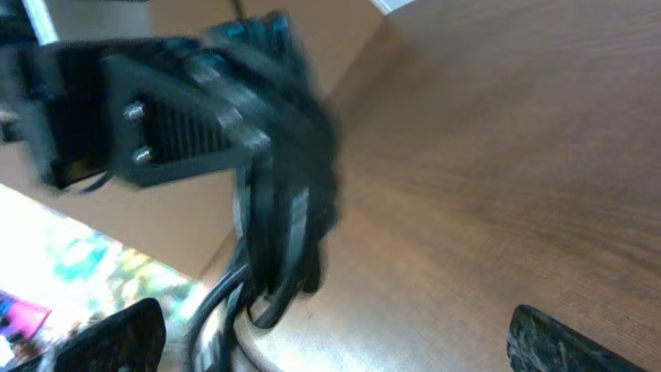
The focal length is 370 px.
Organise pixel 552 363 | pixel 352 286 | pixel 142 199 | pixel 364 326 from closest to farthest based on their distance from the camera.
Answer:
pixel 552 363
pixel 364 326
pixel 352 286
pixel 142 199

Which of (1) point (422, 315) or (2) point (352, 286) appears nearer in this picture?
(1) point (422, 315)

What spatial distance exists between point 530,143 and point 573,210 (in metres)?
0.086

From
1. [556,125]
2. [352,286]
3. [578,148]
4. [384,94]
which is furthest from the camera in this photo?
[384,94]

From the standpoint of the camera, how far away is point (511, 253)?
0.873ft

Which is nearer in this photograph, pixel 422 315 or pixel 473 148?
pixel 422 315

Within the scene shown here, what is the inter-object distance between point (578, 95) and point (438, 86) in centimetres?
21.8

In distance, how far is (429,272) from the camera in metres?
0.319

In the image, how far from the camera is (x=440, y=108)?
1.528ft

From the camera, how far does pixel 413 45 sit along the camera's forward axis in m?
0.668

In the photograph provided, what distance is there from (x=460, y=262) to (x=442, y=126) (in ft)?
0.643

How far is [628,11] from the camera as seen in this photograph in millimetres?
313

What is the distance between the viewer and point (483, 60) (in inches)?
17.76

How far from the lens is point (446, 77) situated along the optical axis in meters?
0.502

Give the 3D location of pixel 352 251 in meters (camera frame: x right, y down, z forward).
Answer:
(0.026, 0.077, 0.434)

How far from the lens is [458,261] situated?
11.85 inches

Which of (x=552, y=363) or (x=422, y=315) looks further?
(x=422, y=315)

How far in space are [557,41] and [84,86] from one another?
1.327 feet

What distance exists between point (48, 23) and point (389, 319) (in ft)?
0.997

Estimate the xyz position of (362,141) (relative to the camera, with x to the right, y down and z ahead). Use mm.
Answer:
(52, -72, 595)

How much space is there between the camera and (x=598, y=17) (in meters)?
0.339

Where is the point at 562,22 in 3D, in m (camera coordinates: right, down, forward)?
(0.242, -0.170, 0.375)

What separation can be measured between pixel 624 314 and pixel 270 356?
14.29 inches
